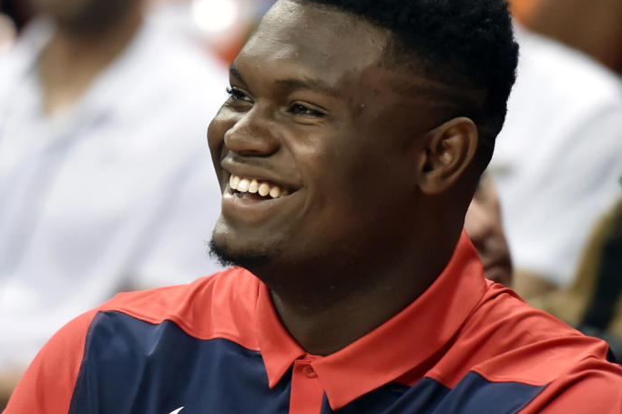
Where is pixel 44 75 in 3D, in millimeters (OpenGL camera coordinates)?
(-837, 411, -8257)

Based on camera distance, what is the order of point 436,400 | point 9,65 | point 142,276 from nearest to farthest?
point 436,400 → point 142,276 → point 9,65

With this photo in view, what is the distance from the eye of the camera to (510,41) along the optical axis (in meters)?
3.57

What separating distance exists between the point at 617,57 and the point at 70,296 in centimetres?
219

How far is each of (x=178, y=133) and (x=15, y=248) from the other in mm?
593

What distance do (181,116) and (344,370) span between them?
421 centimetres

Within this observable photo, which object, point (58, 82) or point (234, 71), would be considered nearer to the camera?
point (234, 71)

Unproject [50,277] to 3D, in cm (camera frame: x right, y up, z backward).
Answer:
(-73, -20, -741)

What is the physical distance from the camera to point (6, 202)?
7.78m

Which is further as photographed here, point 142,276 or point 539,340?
point 142,276

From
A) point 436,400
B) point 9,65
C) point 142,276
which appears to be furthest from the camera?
point 9,65

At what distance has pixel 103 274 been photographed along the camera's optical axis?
23.9 ft

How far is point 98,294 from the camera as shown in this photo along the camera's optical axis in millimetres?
7241

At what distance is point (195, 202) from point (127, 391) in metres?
3.77

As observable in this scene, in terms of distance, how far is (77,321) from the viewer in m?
3.74

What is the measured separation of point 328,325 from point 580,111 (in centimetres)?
374

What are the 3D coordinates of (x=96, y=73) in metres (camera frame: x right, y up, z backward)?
(-0.66, 0.41, -8.12)

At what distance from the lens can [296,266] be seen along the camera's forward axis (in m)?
3.44

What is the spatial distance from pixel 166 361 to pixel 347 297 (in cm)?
27

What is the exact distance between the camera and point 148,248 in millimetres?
7320

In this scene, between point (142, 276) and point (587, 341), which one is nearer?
point (587, 341)

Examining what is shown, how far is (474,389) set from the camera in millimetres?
3276

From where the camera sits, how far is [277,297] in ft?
12.0
